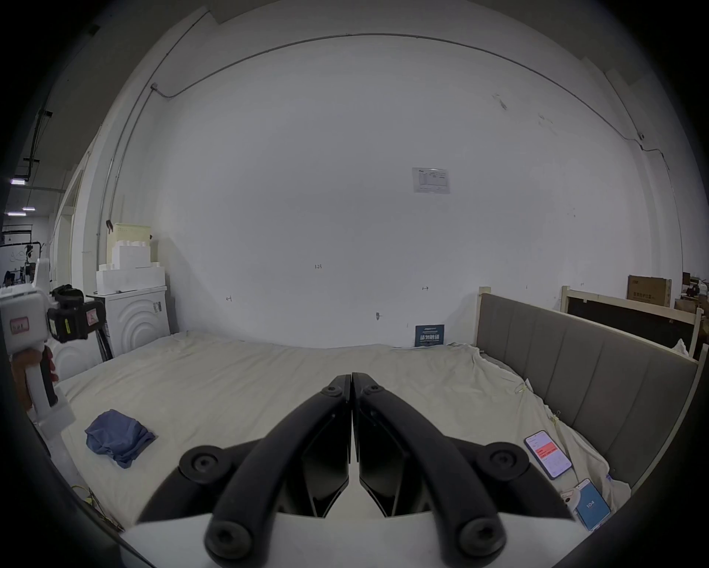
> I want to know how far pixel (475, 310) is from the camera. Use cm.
It's 113.5 cm away.
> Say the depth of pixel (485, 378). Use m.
Somewhere near 0.671 m.
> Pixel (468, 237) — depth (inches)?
Somewhere near 43.6 in.
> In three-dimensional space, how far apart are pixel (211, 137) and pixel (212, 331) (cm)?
About 156.1 cm.
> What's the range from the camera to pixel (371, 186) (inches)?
It's 44.5 in away.
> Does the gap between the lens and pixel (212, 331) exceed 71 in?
No
